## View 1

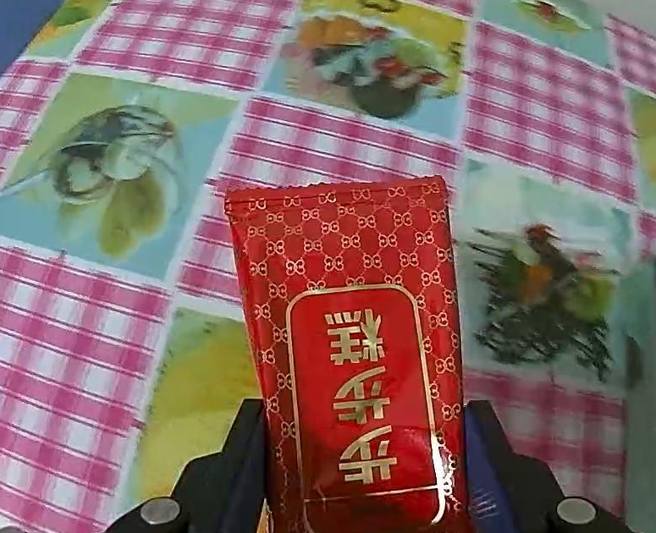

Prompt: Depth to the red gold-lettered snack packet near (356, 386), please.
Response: 121 mm

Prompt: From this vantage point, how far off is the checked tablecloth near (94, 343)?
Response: 217 mm

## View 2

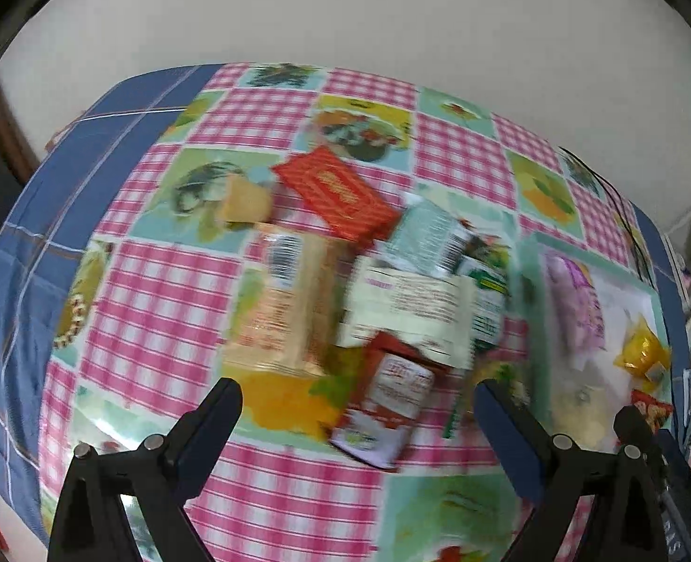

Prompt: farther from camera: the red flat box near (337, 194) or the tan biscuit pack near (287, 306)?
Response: the red flat box

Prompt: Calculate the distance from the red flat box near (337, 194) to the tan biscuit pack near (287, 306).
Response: 113 mm

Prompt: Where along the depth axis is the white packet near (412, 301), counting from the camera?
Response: 182 mm

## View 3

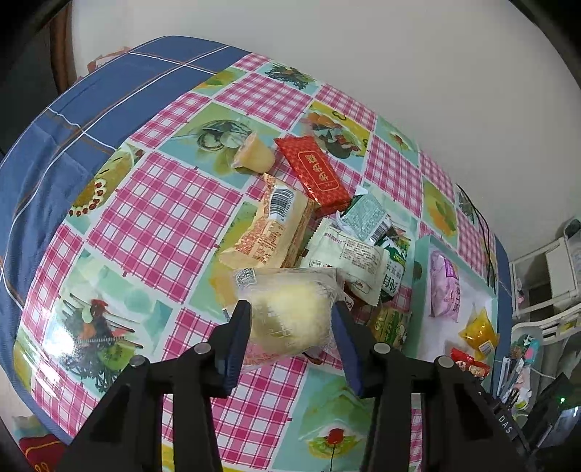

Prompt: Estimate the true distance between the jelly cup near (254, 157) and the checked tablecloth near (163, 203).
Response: 103 mm

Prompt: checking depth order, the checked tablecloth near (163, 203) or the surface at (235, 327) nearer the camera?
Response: the surface at (235, 327)

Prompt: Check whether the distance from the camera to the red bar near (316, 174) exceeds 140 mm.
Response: yes

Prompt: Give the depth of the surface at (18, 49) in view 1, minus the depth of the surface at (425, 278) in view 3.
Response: 48 mm

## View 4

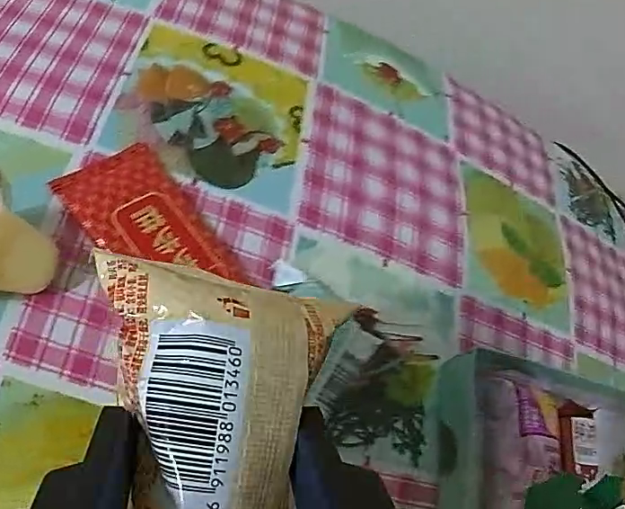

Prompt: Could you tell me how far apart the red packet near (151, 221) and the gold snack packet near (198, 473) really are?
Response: 190 mm

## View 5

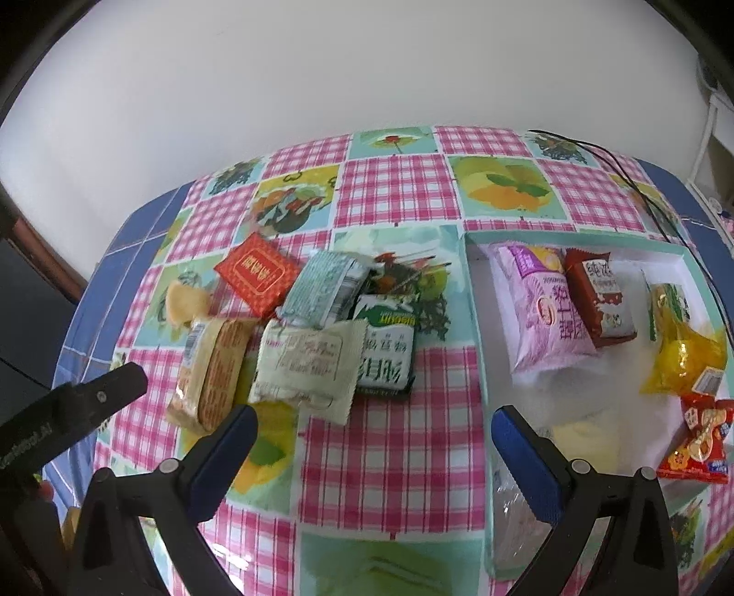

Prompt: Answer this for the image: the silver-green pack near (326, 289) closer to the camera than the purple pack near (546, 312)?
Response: no

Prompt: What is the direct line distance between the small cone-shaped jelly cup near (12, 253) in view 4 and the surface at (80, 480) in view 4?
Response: 156 mm

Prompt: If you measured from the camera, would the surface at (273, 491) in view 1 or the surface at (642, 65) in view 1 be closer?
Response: the surface at (273, 491) in view 1

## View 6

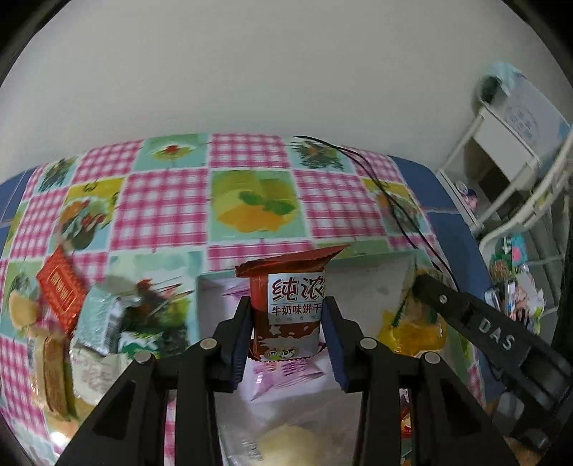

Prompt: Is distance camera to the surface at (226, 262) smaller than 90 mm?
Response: no

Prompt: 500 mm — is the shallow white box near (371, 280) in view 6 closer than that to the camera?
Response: yes

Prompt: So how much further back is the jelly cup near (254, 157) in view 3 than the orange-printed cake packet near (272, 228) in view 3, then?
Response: 29 mm

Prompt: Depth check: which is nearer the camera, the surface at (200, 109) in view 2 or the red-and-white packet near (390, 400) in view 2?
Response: the red-and-white packet near (390, 400) in view 2

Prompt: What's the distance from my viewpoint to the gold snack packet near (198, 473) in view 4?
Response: 92 mm

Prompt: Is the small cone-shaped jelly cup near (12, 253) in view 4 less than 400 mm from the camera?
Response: yes

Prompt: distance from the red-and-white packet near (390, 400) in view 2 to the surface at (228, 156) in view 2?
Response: 260 mm

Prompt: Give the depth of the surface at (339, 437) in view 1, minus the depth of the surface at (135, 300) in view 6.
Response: -51 mm

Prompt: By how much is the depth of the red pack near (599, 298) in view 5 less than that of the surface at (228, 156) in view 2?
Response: 98 mm

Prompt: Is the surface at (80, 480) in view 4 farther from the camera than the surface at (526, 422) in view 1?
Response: no

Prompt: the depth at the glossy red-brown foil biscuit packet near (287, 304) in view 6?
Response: 111 mm

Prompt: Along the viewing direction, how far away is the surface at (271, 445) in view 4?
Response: 98 mm

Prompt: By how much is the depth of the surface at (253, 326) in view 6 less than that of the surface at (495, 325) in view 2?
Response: 69 mm

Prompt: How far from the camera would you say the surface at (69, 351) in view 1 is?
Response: 214 mm

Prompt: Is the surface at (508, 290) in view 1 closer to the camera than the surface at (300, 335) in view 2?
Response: no

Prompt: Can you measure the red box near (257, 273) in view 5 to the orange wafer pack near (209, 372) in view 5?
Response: 103 mm

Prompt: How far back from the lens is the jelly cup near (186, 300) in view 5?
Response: 222 mm

